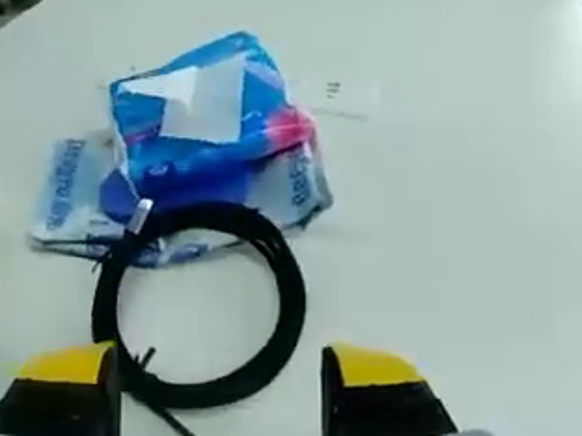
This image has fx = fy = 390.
- Tell me the distance between the camera and point <312, 259>. Use millimeters. No need to be exact. Answer in a sentence.
- The distance between the camera and point <312, 259> comes out to 250 mm.
- Locate a tissue pack with one point.
- <206, 122>
